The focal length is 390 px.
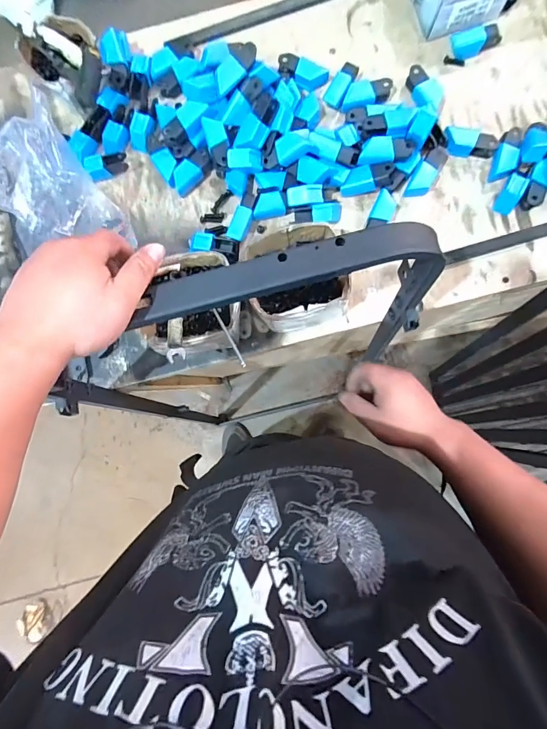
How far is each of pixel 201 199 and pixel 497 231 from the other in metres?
0.510

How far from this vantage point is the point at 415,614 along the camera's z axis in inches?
8.26

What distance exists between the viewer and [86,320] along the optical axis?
29.9 cm

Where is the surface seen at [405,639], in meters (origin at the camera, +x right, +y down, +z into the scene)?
(0.068, 0.141, 0.199)

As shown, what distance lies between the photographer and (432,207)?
654 mm

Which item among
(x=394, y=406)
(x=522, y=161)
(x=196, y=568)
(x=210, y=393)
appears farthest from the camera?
(x=210, y=393)

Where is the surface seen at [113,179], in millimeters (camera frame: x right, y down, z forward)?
(-284, -330, 687)

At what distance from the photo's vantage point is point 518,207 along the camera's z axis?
0.654 m

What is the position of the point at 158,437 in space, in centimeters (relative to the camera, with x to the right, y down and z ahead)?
(-43.0, 27.3, 144.5)

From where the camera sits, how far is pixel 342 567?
0.252 m

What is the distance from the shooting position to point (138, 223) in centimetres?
67.9

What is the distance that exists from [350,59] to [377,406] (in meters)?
0.652

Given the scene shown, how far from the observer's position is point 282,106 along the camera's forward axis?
61.7 cm

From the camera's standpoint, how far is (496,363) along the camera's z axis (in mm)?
944

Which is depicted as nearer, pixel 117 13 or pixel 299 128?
pixel 299 128

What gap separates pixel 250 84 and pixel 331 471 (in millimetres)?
622

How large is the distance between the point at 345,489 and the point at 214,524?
0.103m

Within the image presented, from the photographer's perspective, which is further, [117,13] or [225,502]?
[117,13]

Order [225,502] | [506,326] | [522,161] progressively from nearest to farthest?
[225,502], [522,161], [506,326]

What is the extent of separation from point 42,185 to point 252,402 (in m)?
0.966

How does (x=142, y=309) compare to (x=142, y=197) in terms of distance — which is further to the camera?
(x=142, y=197)

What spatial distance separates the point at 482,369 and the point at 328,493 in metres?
0.888

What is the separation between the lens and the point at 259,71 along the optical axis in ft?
2.056
